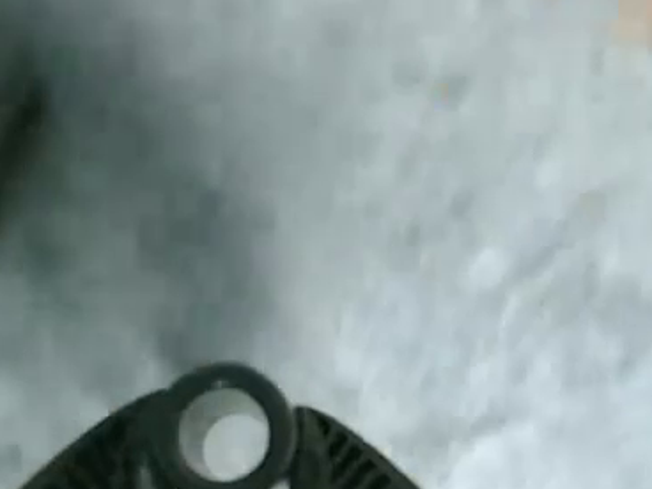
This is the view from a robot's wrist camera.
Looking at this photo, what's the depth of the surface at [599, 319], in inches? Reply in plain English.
The depth is 7.1 in.
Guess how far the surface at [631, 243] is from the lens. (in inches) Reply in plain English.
I'd estimate 7.2 in.
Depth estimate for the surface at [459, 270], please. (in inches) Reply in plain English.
It's roughly 6.9 in from the lens.
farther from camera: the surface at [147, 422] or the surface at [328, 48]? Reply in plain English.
Looks like the surface at [328, 48].
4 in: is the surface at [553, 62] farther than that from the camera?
Yes.
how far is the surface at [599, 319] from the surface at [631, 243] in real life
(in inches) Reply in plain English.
Straight line: 0.7 in.
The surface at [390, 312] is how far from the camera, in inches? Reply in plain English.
Looks like 6.7 in.
